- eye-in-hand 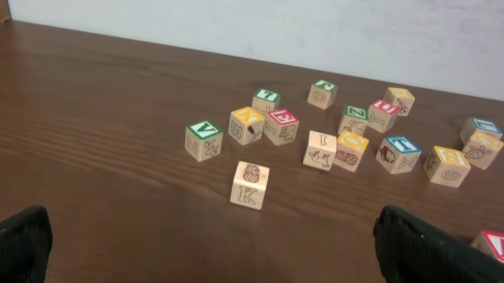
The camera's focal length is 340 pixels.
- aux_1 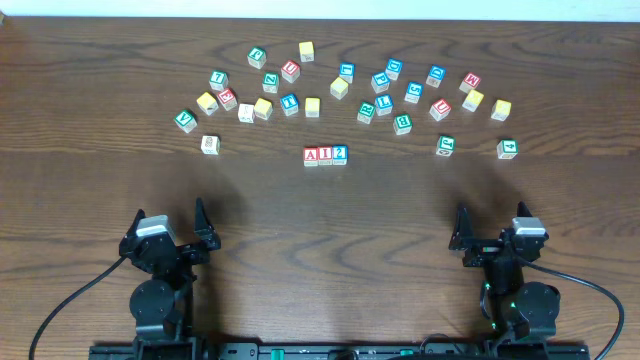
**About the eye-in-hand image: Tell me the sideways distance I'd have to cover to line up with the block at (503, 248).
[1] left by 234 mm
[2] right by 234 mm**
2

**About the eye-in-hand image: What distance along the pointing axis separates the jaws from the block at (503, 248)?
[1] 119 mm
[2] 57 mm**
1

